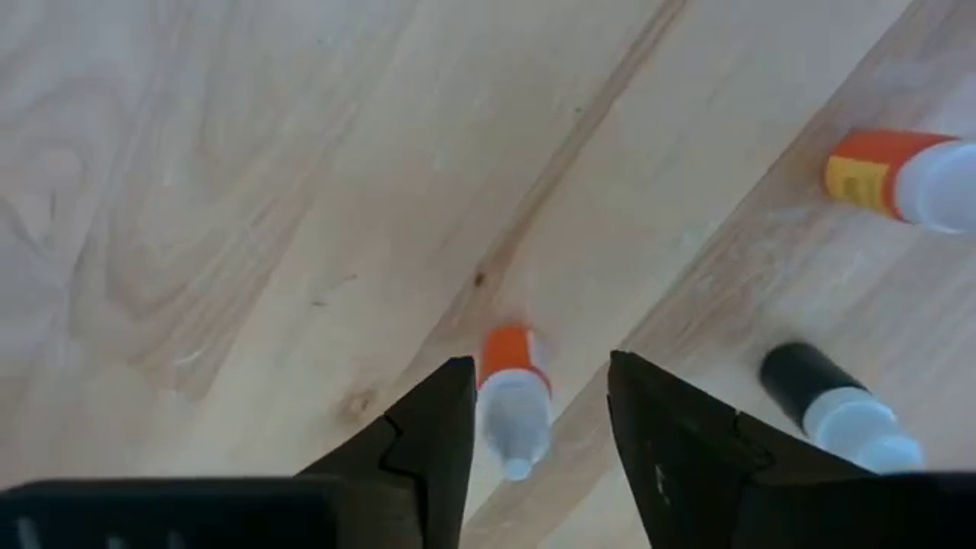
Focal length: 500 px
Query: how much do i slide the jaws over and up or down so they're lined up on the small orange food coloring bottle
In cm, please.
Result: Left: 0.5 centimetres, then down: 1.0 centimetres
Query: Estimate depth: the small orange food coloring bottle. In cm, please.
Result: Approximately 11.5 centimetres
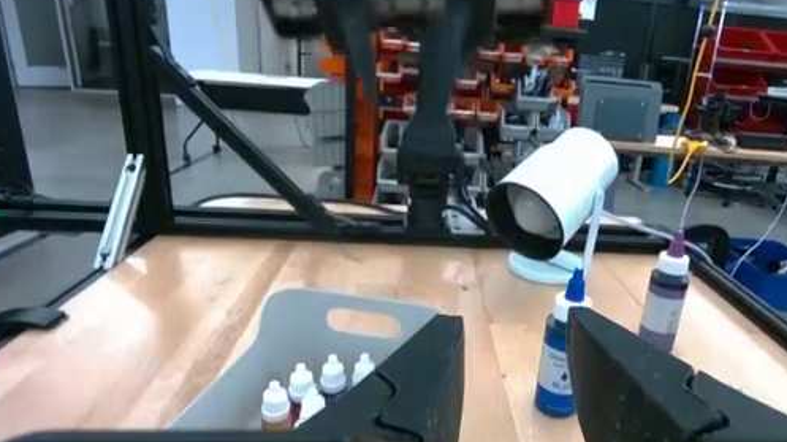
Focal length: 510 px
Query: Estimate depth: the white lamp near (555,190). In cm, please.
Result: Approximately 53.1 centimetres
